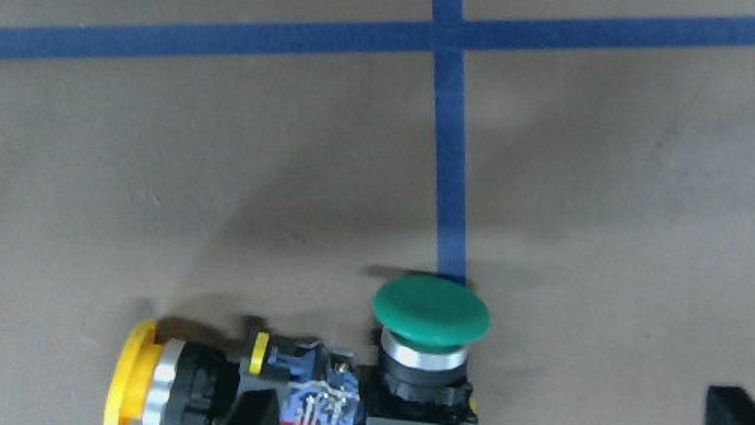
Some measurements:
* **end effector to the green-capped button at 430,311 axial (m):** 0.06
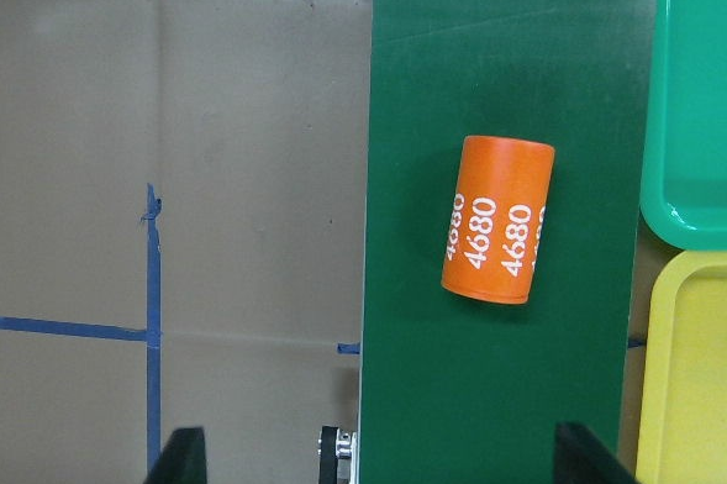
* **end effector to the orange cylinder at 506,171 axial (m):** 0.13
